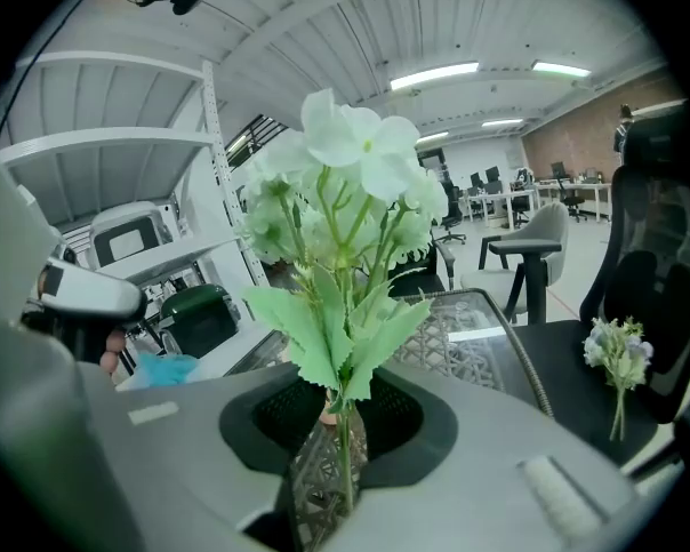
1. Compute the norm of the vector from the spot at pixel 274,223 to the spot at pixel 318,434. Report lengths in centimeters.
28.0 cm
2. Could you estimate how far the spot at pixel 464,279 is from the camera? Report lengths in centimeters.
83.8 cm
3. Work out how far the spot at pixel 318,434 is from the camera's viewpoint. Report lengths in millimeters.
197 mm
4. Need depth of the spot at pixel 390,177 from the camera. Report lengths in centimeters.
6.9 cm
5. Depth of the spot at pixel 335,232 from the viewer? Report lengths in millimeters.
89 mm
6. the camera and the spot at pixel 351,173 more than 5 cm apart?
Yes
